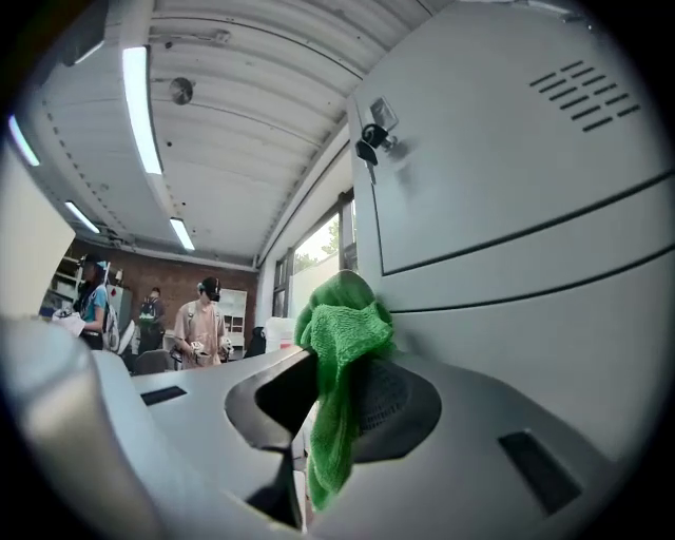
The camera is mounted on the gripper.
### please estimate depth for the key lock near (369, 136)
It's 13.5 centimetres away.

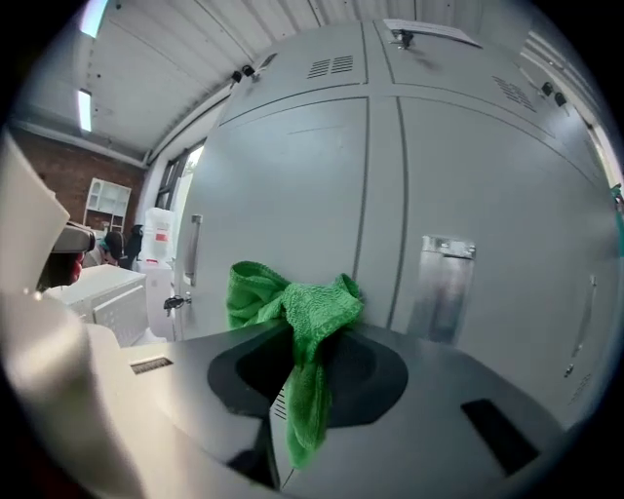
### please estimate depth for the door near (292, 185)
It's 12.9 centimetres away.

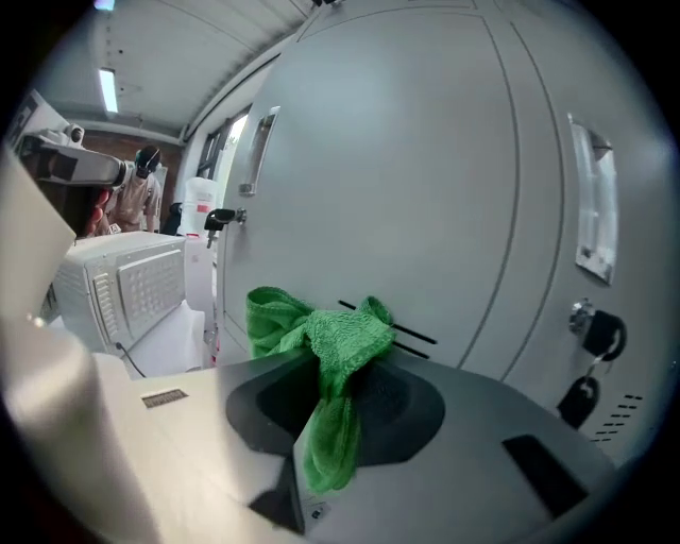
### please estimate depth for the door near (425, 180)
It's 7.3 centimetres away.

